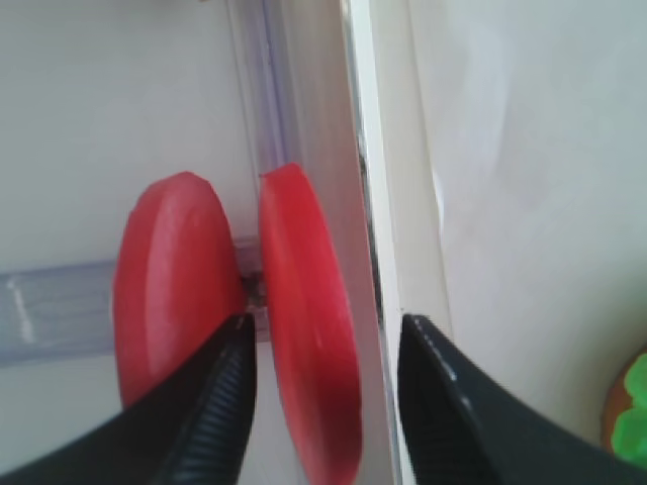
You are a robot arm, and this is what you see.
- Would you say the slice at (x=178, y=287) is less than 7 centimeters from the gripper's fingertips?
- yes
